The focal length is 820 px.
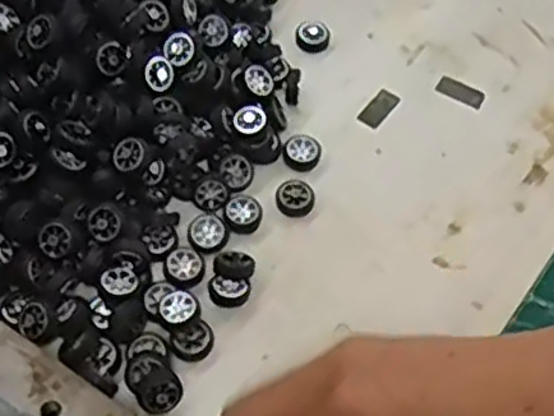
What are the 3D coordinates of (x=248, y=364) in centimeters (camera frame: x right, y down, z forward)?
(-1.3, 7.2, 37.8)

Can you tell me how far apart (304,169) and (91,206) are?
0.113 m

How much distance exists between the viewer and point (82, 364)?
14.36 inches

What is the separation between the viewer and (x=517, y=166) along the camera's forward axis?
0.449 metres

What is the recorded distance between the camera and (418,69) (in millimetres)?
485

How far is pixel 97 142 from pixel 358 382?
186mm

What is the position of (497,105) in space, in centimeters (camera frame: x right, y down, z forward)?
(12.7, -5.9, 47.1)

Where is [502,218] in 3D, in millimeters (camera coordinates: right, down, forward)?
(118, 6, 428)

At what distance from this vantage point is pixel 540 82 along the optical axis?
0.484m

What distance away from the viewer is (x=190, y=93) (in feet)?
1.401

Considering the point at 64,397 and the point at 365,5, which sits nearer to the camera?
the point at 64,397

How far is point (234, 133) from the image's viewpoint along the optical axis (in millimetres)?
429

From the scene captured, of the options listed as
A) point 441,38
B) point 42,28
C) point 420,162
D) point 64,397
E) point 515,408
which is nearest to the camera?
point 515,408

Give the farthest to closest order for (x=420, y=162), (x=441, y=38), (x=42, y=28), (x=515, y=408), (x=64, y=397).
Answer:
(x=441, y=38)
(x=420, y=162)
(x=42, y=28)
(x=64, y=397)
(x=515, y=408)

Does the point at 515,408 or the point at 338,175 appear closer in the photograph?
the point at 515,408

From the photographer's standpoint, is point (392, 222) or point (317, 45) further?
point (317, 45)

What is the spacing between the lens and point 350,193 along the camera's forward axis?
0.431 m

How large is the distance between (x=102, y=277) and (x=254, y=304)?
73 mm

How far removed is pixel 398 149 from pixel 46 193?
18.6 centimetres

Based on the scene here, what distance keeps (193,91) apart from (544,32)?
0.225m

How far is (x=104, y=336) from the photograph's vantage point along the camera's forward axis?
14.78 inches

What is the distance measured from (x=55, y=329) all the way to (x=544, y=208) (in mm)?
254

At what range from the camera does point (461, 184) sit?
0.439 meters
